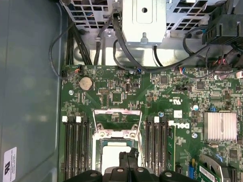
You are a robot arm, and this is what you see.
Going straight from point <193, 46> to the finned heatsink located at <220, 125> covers 13.6 centimeters.
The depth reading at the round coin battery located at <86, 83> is 24.8 centimeters.
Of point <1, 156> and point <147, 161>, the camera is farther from point <147, 161>.
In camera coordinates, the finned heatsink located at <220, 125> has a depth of 24.4 centimeters.
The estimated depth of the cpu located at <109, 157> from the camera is 23.9 centimeters.
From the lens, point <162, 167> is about 24.5 centimeters away.
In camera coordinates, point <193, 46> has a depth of 27.5 centimeters.
